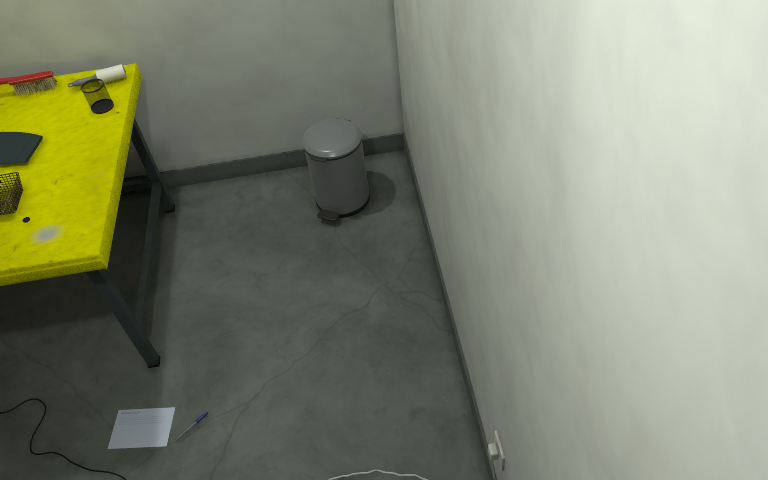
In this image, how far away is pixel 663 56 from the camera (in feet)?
1.90

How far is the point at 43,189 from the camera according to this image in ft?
7.11

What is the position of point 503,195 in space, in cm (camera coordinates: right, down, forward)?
(23.1, -8.6, 129.0)

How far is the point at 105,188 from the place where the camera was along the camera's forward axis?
214.3cm

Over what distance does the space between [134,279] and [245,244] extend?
48.5 centimetres

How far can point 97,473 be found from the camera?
7.419 feet

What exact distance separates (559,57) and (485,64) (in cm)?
42.7

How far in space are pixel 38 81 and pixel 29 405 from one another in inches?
47.99

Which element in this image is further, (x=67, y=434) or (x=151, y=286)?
(x=151, y=286)

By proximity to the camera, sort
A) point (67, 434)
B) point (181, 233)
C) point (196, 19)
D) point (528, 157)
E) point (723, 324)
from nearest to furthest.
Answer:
point (723, 324) → point (528, 157) → point (67, 434) → point (196, 19) → point (181, 233)

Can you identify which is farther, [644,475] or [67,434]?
[67,434]

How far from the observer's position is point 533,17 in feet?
3.02

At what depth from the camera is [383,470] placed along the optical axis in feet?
7.15

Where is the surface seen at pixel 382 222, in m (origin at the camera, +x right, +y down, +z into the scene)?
(-0.007, -0.077, 2.932)

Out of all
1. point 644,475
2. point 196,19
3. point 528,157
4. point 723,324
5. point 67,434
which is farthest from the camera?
point 196,19

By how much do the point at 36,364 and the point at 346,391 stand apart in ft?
4.03

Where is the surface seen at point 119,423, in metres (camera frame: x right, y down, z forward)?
(-0.943, 0.654, 2.381)

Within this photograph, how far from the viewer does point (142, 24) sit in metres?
2.61

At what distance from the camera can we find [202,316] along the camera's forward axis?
8.764ft

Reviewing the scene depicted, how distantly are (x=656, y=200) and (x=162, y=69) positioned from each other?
8.253 ft

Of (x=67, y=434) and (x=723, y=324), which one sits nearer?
(x=723, y=324)

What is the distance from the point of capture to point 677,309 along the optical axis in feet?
2.07

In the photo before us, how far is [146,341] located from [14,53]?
125.8 cm
